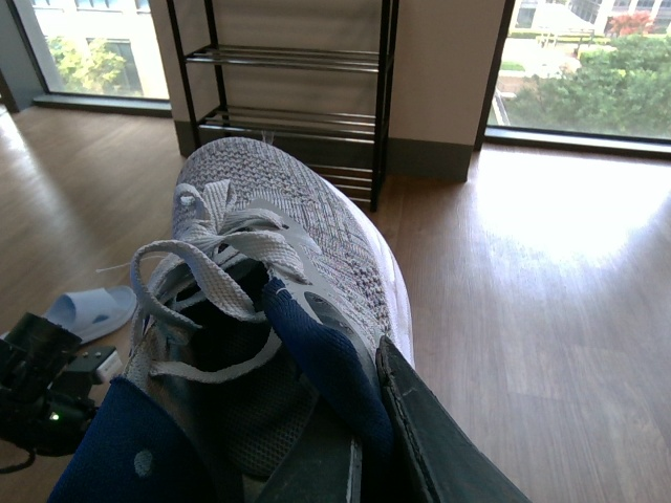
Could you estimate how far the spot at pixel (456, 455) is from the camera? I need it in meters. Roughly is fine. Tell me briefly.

From the lens, the spot at pixel (456, 455) is about 0.06 m away.

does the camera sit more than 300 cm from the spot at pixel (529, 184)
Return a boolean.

false

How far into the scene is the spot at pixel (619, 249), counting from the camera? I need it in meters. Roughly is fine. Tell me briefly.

The z-distance from the camera to the spot at pixel (619, 249) is 0.99 m.

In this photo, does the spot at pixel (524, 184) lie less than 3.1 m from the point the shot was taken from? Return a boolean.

true

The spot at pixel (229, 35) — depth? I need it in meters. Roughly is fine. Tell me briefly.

The z-distance from the camera to the spot at pixel (229, 35) is 1.21 m.

